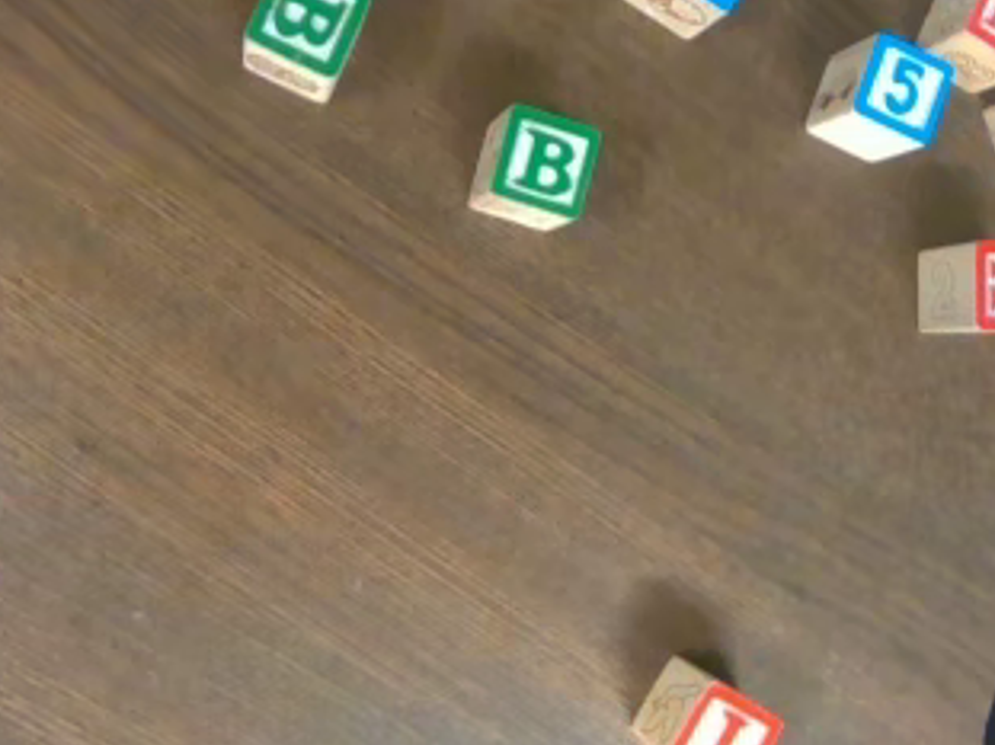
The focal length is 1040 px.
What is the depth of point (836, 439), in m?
0.372
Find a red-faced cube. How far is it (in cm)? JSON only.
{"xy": [983, 279], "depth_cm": 34.9}
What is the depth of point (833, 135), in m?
0.366
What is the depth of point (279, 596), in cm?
33.9
